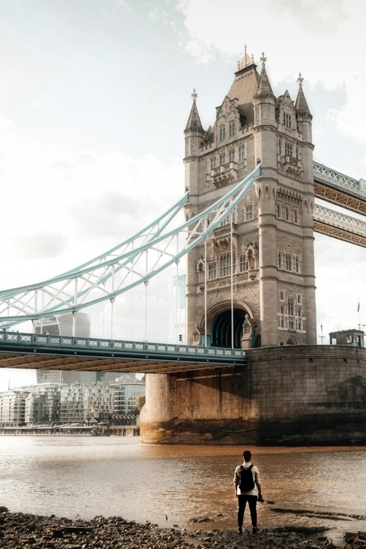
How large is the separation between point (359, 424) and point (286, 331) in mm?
9695

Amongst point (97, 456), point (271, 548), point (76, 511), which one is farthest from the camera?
point (97, 456)

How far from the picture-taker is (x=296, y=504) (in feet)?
46.9

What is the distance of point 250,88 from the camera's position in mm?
52852

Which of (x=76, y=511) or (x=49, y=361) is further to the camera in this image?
(x=49, y=361)

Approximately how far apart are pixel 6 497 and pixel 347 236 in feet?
163

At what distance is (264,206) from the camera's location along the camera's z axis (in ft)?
156

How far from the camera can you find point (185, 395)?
4559cm

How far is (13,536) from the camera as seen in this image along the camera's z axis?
10354 mm

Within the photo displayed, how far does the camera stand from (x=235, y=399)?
42209 mm

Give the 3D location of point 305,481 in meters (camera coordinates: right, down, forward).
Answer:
(3.61, 6.08, 19.14)

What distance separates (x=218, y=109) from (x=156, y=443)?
2633cm

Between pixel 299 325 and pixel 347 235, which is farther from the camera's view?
pixel 347 235

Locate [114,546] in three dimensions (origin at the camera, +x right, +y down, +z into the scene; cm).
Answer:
(-95, 382, 939)

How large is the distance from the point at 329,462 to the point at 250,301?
21868 mm

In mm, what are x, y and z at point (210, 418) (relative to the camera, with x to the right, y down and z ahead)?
(1813, 9465, 43392)

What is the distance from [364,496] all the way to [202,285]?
37295 mm

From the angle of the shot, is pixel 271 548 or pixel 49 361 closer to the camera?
pixel 271 548

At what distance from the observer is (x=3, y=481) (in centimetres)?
2301

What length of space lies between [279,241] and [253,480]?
3848cm

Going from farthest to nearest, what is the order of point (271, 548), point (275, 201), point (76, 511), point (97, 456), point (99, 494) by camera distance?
point (275, 201) > point (97, 456) > point (99, 494) > point (76, 511) > point (271, 548)

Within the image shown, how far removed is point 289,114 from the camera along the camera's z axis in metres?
51.2

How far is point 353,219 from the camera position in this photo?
196 ft
